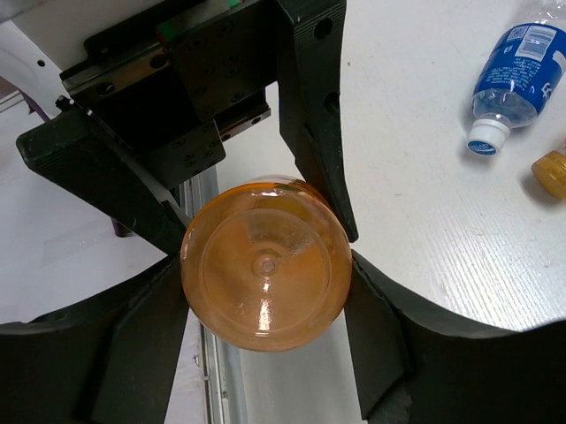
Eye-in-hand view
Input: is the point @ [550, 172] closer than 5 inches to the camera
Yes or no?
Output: no
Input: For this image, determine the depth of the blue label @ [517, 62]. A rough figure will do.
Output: 12 inches
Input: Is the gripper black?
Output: Yes, it is.
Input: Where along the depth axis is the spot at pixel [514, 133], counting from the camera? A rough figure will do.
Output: 13 inches
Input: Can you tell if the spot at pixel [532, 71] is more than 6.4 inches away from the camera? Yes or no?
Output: yes
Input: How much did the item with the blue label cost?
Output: I can't tell its price from the photo.
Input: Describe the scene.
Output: A black gripper holds a shiny, round-ended orange-brown object above a pale surface. At the right, a clear bottle with a blue label and white cap lies on its side, with part of an amber-coloured object below it. A metallic strip runs along the surface behind the gripper.
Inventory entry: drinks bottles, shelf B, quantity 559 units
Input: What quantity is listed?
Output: The listed quantity is 559 units.
